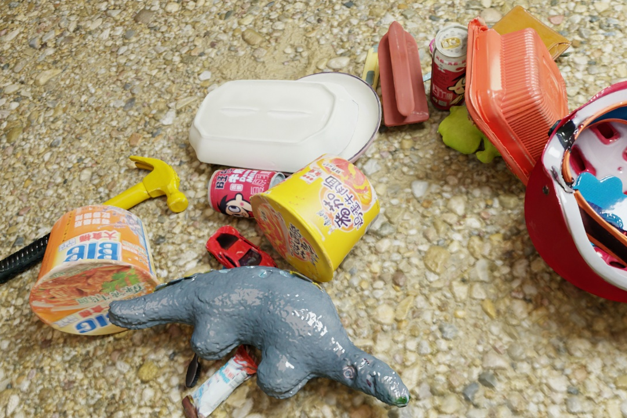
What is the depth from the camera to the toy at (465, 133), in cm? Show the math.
Edges: (450, 108), (489, 163)
Actual span across the line of sight ≈ 9.3 cm
Span in pixels = √((489 − 450)² + (163 − 108)²) = 67 px
Focal length ≈ 530 px
Distance from the camera = focal length × actual span ÷ span in pixels = 530 × 9.3 ÷ 67 = 73.6 cm
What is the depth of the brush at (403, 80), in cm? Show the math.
Edges: (393, 21), (408, 124)
Actual span across the line of sight ≈ 14.9 cm
Span in pixels = √((408 − 393)² + (124 − 21)²) = 104 px
Distance from the camera = focal length × actual span ÷ span in pixels = 530 × 14.9 ÷ 104 = 75.9 cm
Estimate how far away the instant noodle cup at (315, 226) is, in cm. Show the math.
Edges: (274, 248), (369, 181)
Actual span across the line of sight ≈ 14.5 cm
Span in pixels = √((369 − 274)² + (248 − 181)²) = 116 px
Distance from the camera = focal length × actual span ÷ span in pixels = 530 × 14.5 ÷ 116 = 66.2 cm
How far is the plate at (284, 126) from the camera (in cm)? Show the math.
Edges: (193, 120), (354, 133)
Actual span across the line of sight ≈ 23.4 cm
Span in pixels = √((354 − 193)² + (133 − 120)²) = 162 px
Distance from the camera = focal length × actual span ÷ span in pixels = 530 × 23.4 ÷ 162 = 76.6 cm
